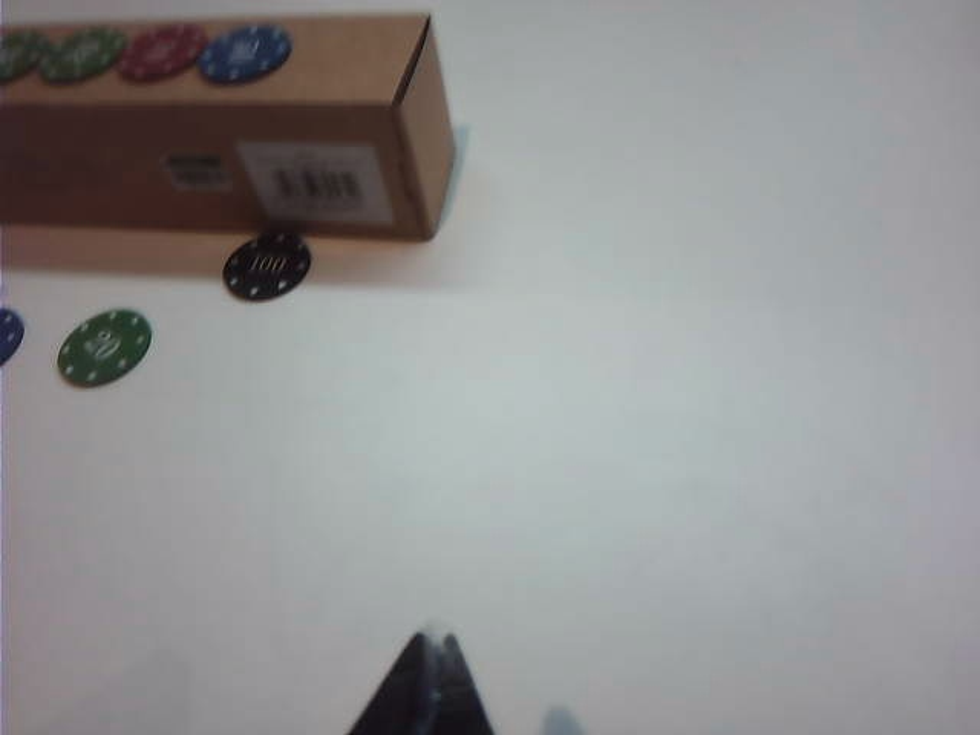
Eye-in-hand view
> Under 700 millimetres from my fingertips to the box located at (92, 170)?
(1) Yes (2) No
(1) Yes
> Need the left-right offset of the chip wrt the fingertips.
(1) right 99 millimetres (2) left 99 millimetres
(2) left 99 millimetres
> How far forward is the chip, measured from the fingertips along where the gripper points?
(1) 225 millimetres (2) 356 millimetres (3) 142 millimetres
(1) 225 millimetres
